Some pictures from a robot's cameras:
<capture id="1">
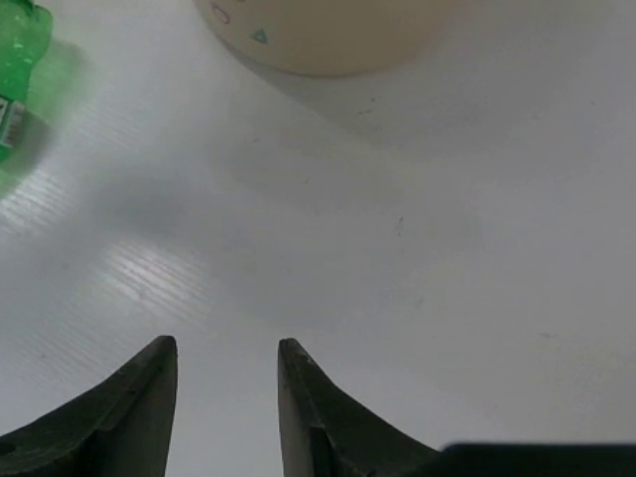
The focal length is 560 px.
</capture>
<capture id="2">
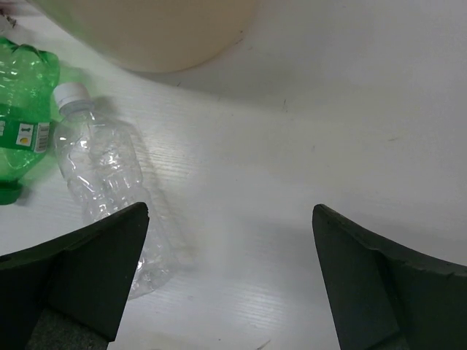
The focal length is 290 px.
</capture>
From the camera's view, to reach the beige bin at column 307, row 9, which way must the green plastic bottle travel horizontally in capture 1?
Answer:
right
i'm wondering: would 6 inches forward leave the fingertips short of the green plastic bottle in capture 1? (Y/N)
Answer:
Y
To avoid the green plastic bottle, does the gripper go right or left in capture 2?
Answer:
right
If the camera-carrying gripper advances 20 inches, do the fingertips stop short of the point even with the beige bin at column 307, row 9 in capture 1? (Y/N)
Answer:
N
